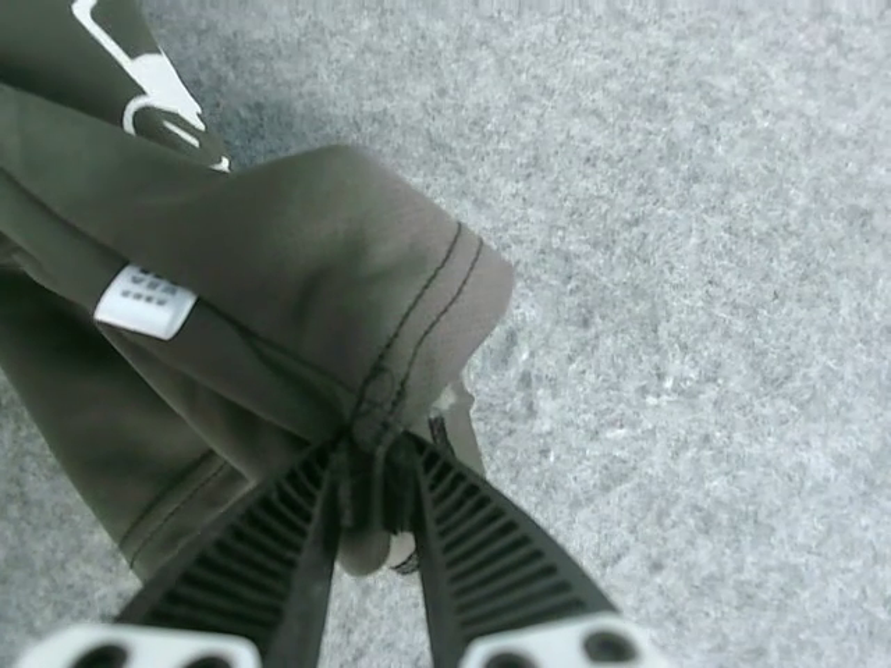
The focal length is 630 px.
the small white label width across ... 0.013 m.
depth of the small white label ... 0.138 m.
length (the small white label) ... 0.019 m.
